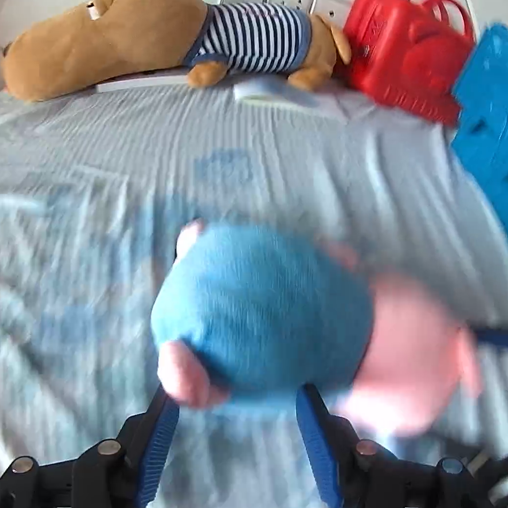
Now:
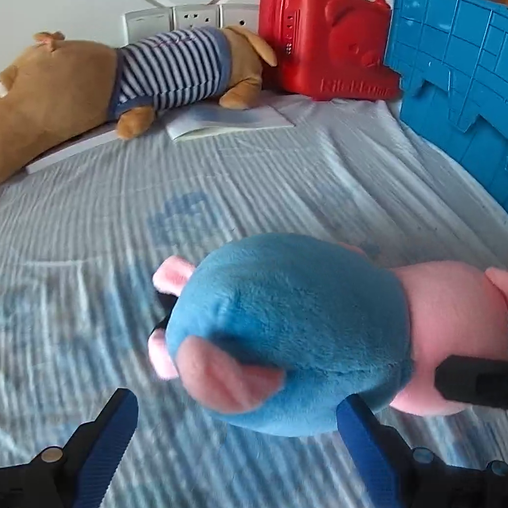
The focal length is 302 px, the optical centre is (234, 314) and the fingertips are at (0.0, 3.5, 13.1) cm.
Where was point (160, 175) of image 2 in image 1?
[215, 126]
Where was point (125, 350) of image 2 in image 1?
[144, 255]
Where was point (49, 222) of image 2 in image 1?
[106, 138]
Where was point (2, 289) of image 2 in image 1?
[50, 183]
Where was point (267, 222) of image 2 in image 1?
[295, 191]
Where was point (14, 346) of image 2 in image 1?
[48, 231]
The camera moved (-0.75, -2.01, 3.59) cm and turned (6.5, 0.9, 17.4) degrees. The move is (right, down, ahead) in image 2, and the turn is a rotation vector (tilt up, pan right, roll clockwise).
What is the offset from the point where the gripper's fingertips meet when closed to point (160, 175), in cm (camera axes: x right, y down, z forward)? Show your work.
Match in image 1: (215, 126)
Lens distortion: too large to triangulate
Depth ≈ 28.4 cm
Right of the camera ≈ -7.7 cm
Down from the camera ≈ -14.4 cm
Offset = (right, down, depth) - fingertips = (-7.7, -14.4, 28.4) - (0.0, 3.5, 13.1) = (-7.7, -17.9, 15.3) cm
Between the fingers? no
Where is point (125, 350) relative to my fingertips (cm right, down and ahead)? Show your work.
Match in image 1: (144, 255)
Lens distortion: too large to triangulate
Depth ≈ 18.8 cm
Right of the camera ≈ -7.1 cm
Down from the camera ≈ 2.4 cm
Offset = (right, down, depth) - fingertips = (-7.1, 2.4, 18.8) - (0.0, 3.5, 13.1) = (-7.1, -1.1, 5.7) cm
Between the fingers? no
